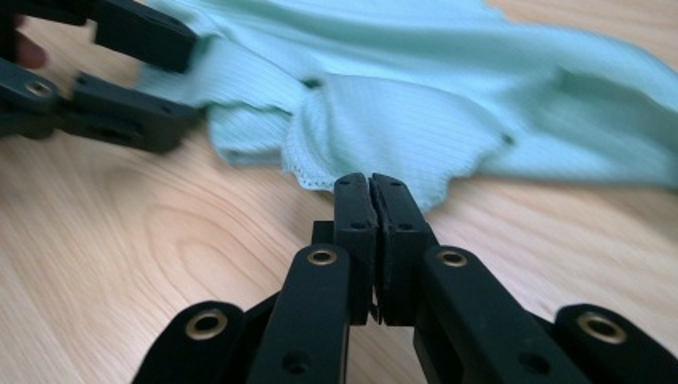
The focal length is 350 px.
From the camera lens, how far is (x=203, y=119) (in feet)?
0.504

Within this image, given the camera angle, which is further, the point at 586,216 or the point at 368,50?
the point at 368,50

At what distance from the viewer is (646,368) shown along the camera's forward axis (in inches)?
1.91

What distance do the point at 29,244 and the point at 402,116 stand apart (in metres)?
0.147

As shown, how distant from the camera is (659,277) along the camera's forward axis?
0.108m

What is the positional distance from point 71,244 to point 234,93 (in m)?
0.083

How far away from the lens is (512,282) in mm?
110

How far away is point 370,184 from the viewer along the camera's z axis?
102 mm

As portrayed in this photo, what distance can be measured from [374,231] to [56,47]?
0.728 ft

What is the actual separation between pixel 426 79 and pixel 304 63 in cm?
5.6

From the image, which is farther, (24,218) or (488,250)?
(24,218)

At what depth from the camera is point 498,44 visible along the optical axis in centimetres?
13.9

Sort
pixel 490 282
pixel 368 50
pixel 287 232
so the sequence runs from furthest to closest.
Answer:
pixel 368 50 → pixel 287 232 → pixel 490 282

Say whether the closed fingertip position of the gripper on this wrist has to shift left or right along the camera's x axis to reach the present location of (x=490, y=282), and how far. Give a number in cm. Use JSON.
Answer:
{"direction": "right", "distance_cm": 1.9}

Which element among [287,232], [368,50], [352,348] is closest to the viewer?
[352,348]

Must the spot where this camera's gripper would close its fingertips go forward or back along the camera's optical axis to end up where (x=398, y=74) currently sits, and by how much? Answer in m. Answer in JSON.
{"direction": "forward", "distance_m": 0.044}

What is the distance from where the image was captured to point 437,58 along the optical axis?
15.1 centimetres

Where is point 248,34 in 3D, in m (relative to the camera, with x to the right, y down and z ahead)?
(-0.044, -0.078, 0.170)

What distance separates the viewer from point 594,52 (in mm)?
120

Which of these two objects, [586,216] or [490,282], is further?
[586,216]

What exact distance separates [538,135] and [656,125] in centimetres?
3.1

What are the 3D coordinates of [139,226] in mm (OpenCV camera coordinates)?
(-75, 13, 130)

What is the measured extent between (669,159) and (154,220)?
177 mm

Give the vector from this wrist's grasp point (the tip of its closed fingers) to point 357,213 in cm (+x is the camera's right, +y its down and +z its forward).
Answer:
(-0.4, -0.3, -2.8)

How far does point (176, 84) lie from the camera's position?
16.2 centimetres

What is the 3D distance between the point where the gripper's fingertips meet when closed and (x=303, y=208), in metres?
0.028

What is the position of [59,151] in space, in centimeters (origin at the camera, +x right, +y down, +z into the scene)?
(-12.4, -1.9, 15.3)
